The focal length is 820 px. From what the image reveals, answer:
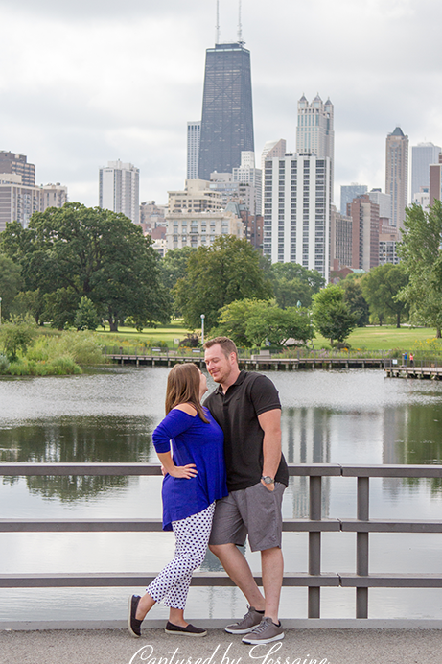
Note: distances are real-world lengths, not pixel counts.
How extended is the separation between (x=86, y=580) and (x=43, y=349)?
158ft

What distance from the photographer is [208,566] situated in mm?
10736

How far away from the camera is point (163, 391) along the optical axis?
40.9m

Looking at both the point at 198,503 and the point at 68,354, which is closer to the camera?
the point at 198,503

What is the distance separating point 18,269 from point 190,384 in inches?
2910

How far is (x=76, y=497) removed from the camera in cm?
1493

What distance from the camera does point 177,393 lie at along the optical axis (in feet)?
16.5

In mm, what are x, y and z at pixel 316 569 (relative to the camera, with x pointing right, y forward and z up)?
(609, 5260, -1506)

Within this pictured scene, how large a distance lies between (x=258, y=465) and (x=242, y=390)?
1.55ft

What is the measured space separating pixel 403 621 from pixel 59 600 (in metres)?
5.40

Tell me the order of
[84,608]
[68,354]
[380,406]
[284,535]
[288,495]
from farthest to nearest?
[68,354] > [380,406] > [288,495] > [284,535] > [84,608]

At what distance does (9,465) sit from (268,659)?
6.43 feet

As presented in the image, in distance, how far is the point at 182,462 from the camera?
199 inches

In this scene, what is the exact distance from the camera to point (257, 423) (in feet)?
16.8

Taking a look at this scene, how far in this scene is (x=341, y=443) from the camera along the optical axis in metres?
23.7

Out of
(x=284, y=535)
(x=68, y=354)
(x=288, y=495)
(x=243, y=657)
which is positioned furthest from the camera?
(x=68, y=354)

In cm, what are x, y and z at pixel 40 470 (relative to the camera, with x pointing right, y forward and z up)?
(-115, 529, -88)

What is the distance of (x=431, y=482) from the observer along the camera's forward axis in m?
17.8

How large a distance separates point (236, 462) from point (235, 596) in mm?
4956

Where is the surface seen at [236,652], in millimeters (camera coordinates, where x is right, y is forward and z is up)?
(89, 4783, -1840)

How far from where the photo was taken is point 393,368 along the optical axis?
59.1m

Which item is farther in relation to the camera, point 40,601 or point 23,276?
point 23,276

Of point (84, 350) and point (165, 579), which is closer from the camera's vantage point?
point (165, 579)
